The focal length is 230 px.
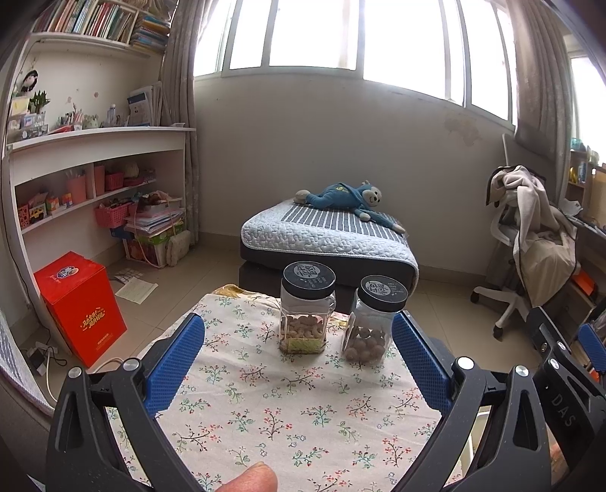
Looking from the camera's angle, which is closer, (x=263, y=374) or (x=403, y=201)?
(x=263, y=374)

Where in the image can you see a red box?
[81, 307]

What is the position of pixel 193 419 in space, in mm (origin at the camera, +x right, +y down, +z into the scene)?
(-165, 266, 270)

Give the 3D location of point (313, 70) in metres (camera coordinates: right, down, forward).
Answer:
(0.076, -0.935, 0.951)

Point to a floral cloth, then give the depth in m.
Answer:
[288,409], 0.318 m

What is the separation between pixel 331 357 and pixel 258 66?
4.478 ft

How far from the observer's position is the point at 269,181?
122.6 cm

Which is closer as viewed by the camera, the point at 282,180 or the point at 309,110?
the point at 309,110

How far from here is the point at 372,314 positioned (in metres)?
0.372

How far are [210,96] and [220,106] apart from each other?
0.337ft

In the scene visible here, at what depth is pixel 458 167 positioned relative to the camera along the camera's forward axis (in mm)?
1004

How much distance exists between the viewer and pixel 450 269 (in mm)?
1234

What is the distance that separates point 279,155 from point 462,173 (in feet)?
3.343

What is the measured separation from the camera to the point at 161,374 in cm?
6.5

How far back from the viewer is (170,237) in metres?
1.121

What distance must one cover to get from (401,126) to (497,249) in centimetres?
97.6

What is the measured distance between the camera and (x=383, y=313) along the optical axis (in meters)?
0.365

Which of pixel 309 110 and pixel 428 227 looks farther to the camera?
pixel 428 227

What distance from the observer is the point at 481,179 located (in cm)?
99.2
